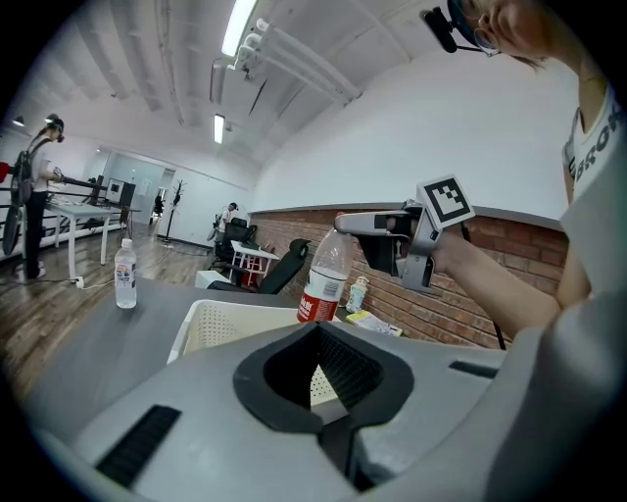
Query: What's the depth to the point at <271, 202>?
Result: 248.5cm.
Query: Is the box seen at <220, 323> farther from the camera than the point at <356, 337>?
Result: Yes.
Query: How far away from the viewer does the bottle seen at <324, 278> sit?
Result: 21.9cm.
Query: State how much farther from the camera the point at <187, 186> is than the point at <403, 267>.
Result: 314.5cm.
